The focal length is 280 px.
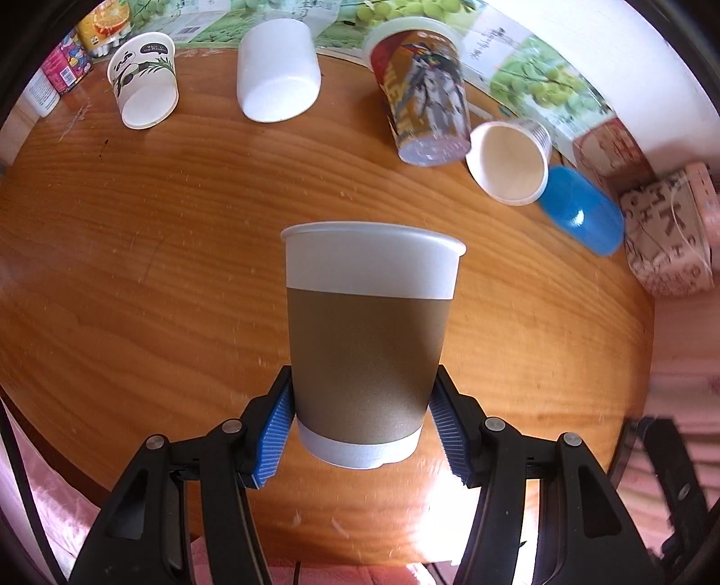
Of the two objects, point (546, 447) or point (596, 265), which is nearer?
point (546, 447)

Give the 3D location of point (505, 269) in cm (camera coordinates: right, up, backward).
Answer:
(12.2, 2.7, -21.2)

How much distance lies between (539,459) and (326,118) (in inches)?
9.80

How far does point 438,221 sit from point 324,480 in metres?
0.208

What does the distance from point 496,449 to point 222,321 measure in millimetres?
161

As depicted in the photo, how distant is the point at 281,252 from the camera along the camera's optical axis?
0.566 ft

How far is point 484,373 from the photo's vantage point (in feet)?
0.648

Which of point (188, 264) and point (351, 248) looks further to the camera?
point (188, 264)

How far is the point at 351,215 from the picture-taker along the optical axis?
186 millimetres

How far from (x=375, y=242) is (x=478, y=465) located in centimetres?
6.9

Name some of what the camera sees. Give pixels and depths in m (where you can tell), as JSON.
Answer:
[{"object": "wooden table", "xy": [135, 270], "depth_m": 0.147}, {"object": "brown paper cup", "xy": [367, 333], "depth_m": 0.079}, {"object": "blue cup", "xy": [583, 209], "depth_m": 0.195}, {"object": "white cup", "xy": [277, 70], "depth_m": 0.133}, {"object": "checked cup", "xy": [511, 158], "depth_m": 0.184}, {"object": "panda cup", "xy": [144, 86]}]

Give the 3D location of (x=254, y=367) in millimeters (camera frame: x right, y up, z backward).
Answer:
(-67, -42, -161)

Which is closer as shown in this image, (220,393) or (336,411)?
(336,411)

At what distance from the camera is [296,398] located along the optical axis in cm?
9.8

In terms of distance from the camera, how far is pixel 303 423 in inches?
3.72

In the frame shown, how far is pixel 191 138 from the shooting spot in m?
0.163

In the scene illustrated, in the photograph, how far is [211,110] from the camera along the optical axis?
16.9 cm

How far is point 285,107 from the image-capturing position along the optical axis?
162mm
